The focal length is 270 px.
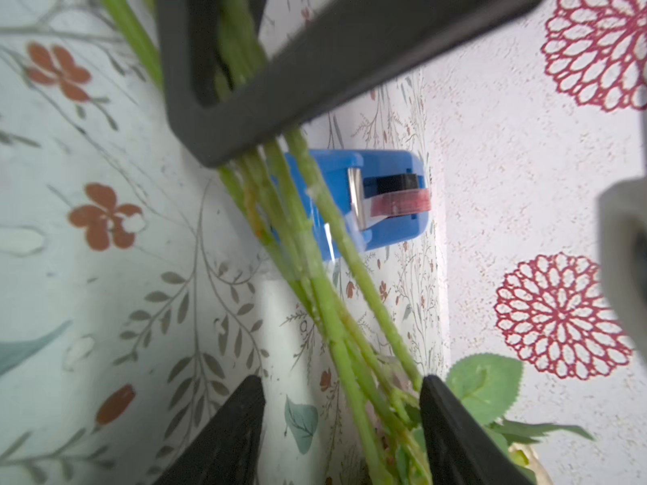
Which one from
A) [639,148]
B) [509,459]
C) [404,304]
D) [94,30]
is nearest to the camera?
[509,459]

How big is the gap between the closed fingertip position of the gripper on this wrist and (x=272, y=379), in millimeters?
45

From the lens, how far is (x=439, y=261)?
43.9 cm

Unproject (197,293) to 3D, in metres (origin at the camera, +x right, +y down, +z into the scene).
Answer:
(-0.045, 0.017, 0.101)

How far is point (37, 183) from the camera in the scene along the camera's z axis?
0.070m

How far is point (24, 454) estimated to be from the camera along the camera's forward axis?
0.066 m

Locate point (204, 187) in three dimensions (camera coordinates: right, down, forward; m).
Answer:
(-0.044, -0.019, 0.106)

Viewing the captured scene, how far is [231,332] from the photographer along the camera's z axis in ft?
0.365

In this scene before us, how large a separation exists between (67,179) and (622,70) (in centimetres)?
56.6

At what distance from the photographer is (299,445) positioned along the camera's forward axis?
0.140m

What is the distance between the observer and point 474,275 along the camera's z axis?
436 mm

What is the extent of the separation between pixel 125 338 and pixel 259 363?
0.054 metres

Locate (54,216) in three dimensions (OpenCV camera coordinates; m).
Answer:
(-0.066, -0.006, 0.072)

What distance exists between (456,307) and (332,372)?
0.364 metres

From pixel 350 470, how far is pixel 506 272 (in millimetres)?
371

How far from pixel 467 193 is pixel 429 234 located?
11.3 cm

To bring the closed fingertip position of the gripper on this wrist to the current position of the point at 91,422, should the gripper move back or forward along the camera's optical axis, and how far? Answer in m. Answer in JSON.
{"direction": "back", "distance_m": 0.020}

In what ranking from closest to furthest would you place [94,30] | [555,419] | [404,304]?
[94,30], [404,304], [555,419]

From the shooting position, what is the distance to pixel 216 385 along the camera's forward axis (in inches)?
4.13

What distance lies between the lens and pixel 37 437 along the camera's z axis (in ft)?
0.223

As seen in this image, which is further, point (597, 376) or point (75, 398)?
point (597, 376)

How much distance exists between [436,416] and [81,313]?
0.332 feet

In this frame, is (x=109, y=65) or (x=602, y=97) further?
(x=602, y=97)

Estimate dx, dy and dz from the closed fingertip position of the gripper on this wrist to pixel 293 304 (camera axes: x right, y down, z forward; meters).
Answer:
(-0.023, -0.019, 0.047)

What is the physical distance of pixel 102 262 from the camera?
80 millimetres

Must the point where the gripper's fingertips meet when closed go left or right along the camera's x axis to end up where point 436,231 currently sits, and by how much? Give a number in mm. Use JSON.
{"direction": "right", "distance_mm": 184}
